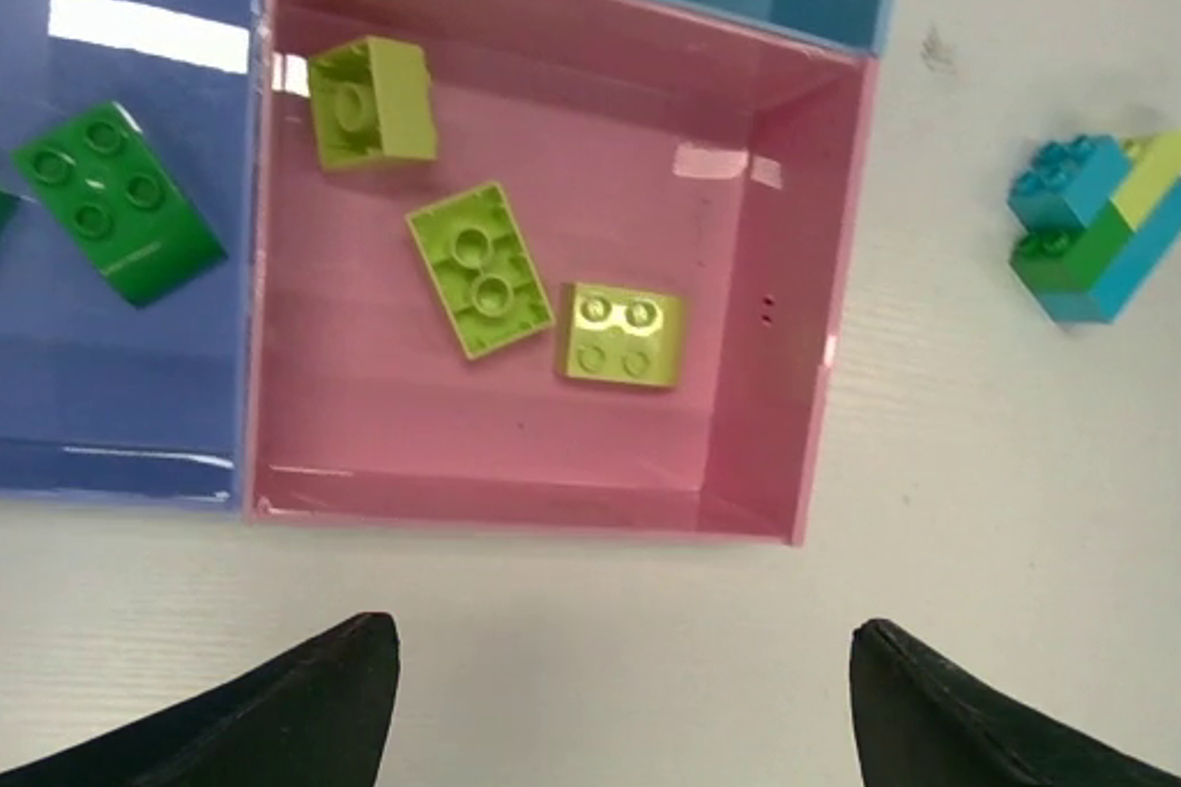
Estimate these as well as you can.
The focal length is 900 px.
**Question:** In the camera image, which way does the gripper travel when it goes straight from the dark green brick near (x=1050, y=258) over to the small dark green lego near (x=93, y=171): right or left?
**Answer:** left

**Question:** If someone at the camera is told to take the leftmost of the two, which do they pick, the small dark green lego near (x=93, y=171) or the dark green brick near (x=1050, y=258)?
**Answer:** the small dark green lego

